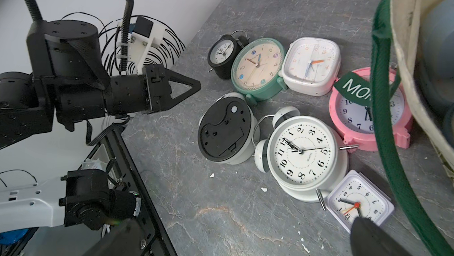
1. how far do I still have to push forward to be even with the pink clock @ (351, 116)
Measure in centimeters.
22.6 cm more.
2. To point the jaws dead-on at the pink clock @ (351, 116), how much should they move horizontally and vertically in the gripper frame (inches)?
It's 6.1 in to the right and 3.1 in down in the gripper's frame.
